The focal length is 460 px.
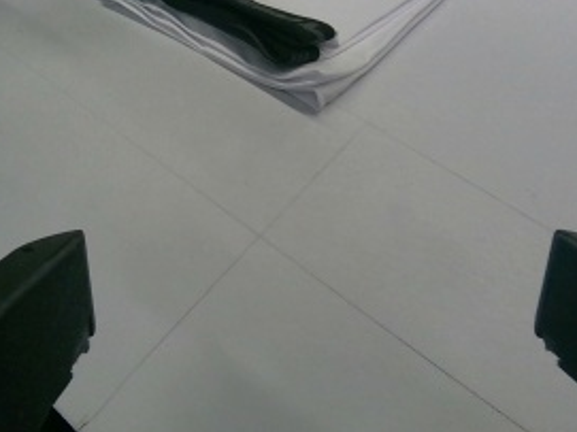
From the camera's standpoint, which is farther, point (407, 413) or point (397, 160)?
point (397, 160)

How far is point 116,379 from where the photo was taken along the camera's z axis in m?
0.181

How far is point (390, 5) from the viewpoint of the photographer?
0.306m

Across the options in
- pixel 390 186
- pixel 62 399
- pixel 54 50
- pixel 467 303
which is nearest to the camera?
pixel 62 399

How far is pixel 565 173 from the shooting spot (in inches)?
9.79

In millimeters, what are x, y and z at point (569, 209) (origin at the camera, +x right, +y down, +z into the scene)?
(141, -3, 237)

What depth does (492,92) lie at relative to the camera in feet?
0.904

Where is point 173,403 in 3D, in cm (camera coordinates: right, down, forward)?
(-4.5, 7.3, 17.9)

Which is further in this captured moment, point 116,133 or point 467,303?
point 116,133

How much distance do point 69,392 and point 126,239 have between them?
0.069 meters

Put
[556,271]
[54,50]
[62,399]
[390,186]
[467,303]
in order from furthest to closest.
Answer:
1. [54,50]
2. [390,186]
3. [467,303]
4. [62,399]
5. [556,271]

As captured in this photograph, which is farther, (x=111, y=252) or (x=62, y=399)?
(x=111, y=252)

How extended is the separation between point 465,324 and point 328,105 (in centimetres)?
13.5

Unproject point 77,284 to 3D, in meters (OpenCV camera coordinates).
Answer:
(-0.040, 0.013, 0.085)

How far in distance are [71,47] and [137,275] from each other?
0.158 m

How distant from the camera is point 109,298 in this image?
7.78 inches

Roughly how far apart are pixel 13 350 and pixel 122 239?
15.1 centimetres

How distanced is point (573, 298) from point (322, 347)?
123mm

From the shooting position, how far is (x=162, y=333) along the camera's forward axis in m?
0.192

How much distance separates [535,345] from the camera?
200 millimetres

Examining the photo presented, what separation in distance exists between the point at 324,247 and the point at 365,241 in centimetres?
2.0

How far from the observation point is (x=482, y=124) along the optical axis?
26.2cm

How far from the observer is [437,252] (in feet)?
0.722
